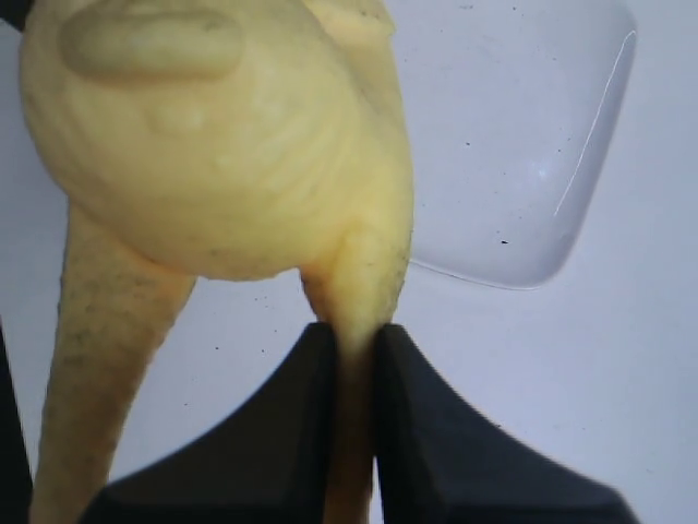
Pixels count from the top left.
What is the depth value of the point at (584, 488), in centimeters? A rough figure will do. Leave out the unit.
6
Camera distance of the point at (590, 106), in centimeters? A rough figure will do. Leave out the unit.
38
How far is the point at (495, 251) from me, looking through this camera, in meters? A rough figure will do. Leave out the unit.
0.35
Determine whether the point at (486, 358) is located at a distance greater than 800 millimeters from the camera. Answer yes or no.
No
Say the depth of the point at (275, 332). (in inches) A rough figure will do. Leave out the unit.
13
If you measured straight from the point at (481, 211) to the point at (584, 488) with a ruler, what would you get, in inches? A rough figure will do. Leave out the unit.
12
